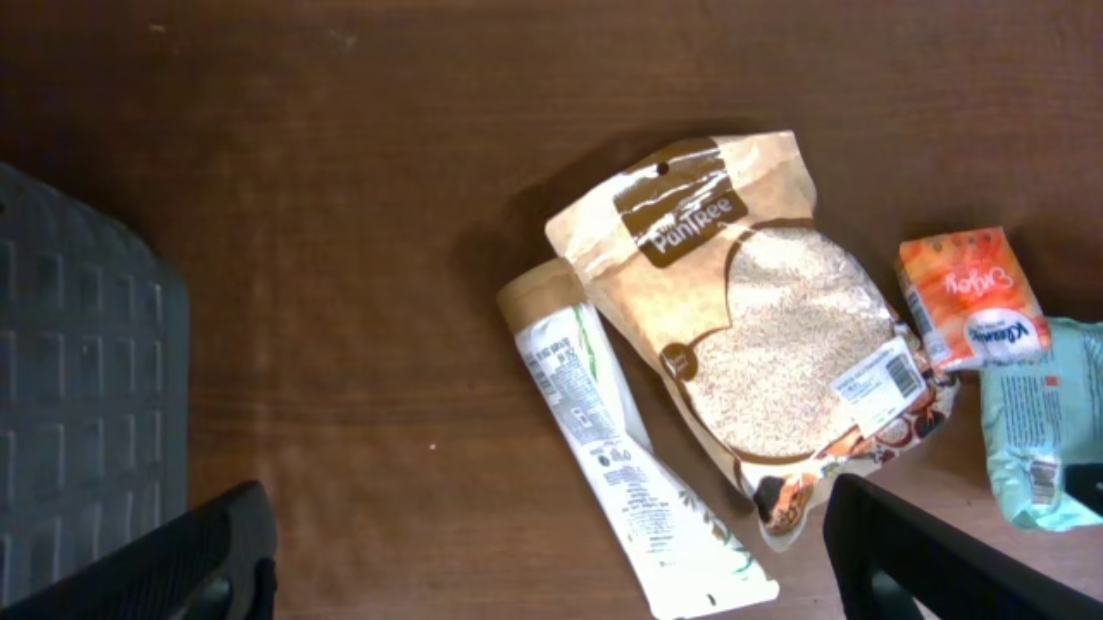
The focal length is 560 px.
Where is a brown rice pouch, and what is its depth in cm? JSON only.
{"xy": [745, 303], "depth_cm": 33.0}
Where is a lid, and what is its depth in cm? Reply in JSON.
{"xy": [545, 291], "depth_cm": 29.7}
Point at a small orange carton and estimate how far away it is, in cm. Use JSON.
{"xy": [971, 298], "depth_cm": 30.9}
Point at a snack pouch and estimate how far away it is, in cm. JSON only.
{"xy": [1040, 395], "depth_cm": 30.6}
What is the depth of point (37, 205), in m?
0.231
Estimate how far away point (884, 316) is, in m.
0.320
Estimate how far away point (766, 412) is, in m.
0.320
